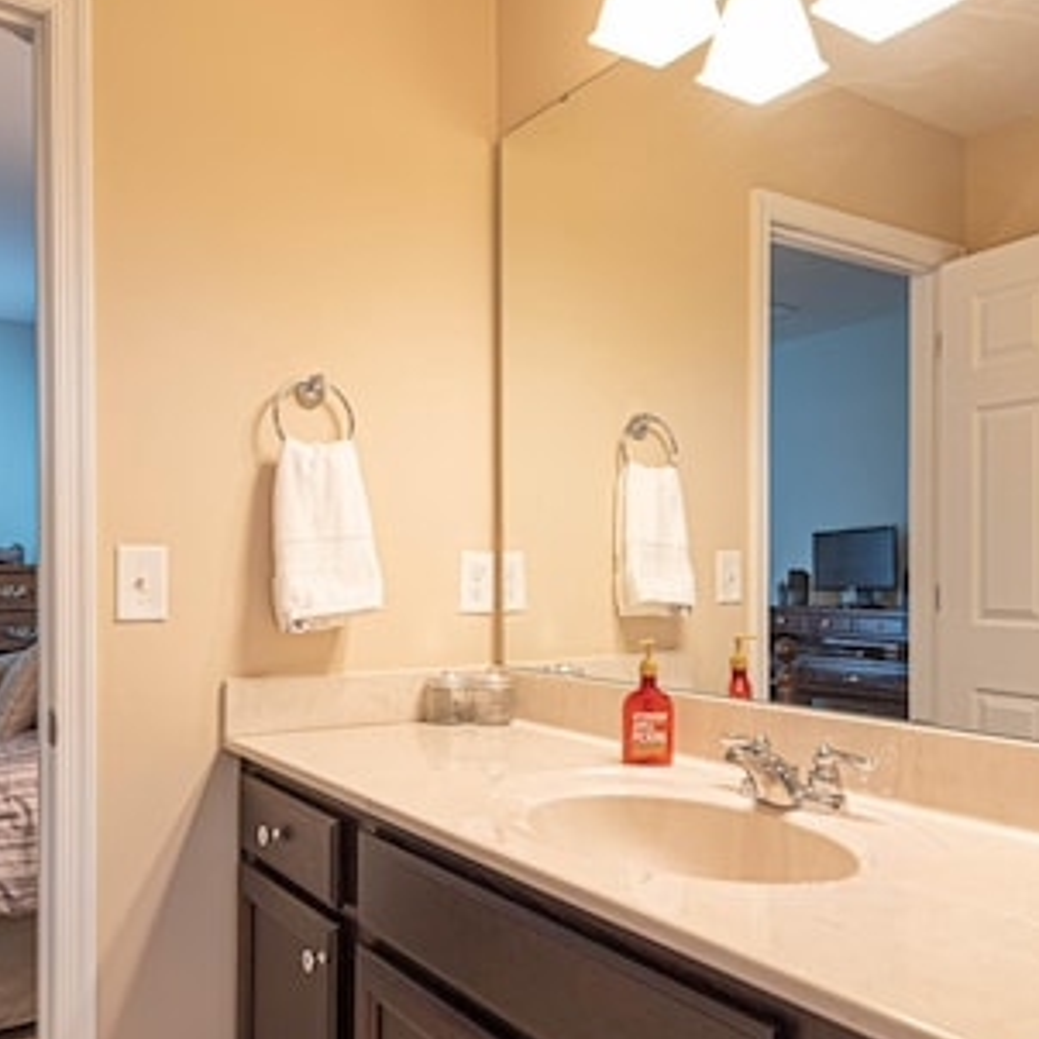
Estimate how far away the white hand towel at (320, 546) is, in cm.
179.8
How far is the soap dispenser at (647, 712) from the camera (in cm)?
160.0
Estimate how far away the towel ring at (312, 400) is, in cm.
185.3
